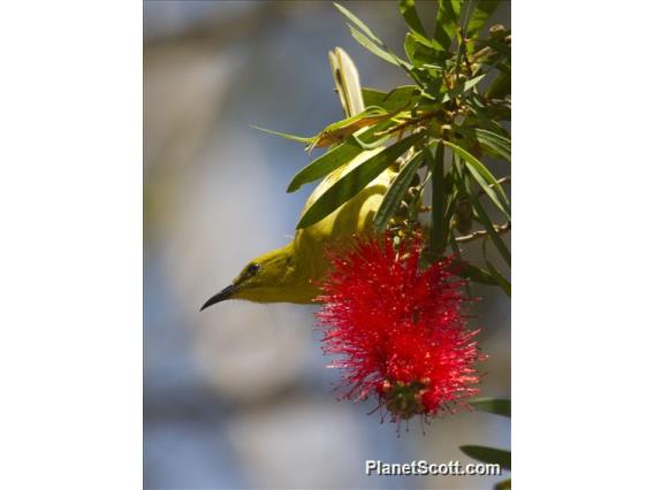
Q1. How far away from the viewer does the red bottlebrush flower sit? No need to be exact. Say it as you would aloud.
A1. fifty-eight centimetres

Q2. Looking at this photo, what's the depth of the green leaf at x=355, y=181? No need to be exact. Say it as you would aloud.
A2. fifty-nine centimetres

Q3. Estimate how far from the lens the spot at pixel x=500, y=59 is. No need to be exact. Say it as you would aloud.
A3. sixty centimetres

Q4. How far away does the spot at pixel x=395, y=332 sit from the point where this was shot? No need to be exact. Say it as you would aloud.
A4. fifty-eight centimetres

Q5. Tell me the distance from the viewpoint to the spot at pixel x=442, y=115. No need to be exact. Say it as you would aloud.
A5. sixty centimetres

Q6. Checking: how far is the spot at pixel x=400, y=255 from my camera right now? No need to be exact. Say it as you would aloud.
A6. sixty centimetres

